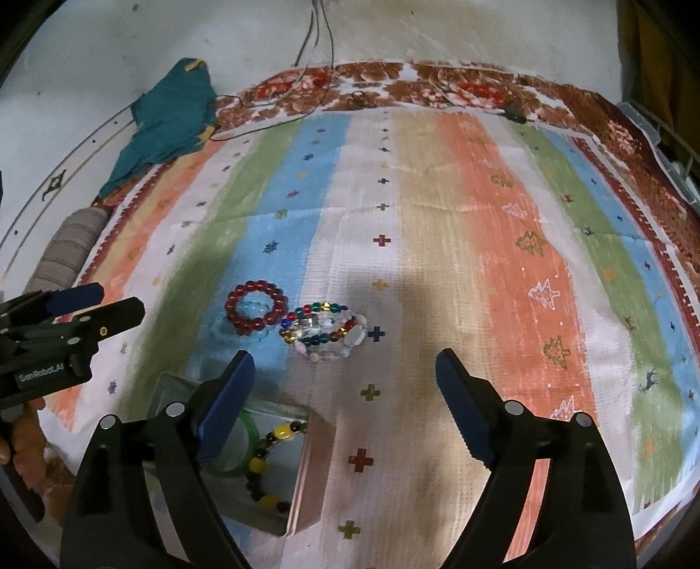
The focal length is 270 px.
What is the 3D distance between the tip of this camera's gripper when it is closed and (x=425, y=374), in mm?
114

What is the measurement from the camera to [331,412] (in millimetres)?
209

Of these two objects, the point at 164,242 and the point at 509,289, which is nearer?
the point at 509,289

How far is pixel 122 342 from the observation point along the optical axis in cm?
27.0

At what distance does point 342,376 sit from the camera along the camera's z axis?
0.23m

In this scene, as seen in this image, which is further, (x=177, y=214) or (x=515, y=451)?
(x=177, y=214)

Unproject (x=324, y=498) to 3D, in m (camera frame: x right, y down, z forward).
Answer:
(-0.019, 0.162, 0.157)

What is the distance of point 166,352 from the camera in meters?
0.26

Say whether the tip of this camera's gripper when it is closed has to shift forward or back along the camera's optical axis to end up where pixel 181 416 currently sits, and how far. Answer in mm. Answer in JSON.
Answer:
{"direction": "back", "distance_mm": 63}

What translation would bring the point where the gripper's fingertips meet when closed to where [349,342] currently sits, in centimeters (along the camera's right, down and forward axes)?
(-0.1, 1.6, 11.5)

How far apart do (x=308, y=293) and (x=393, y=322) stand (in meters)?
0.10

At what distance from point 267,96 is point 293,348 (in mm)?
887

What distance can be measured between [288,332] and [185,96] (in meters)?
1.02

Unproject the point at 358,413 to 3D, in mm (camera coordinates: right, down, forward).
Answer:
(7, 104, 203)

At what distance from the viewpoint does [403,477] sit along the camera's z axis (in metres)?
0.16

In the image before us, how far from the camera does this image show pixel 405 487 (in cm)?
15.8

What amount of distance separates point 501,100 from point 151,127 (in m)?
1.11

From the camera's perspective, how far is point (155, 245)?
1.246 feet

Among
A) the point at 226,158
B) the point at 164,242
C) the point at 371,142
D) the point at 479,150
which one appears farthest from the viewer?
the point at 226,158

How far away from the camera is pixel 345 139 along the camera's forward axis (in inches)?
18.94

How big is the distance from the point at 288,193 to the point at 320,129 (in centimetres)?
24.5

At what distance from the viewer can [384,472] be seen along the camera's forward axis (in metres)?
0.17

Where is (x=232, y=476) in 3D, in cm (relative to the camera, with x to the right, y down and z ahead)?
(-10.1, 16.5, 17.5)

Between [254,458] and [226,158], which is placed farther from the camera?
[226,158]

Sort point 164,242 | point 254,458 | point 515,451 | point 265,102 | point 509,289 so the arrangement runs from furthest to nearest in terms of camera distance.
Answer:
point 265,102
point 164,242
point 509,289
point 254,458
point 515,451

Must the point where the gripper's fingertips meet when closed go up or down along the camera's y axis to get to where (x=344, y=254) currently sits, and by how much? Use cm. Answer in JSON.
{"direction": "up", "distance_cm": 7.2}

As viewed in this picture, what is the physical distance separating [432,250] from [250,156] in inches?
17.57
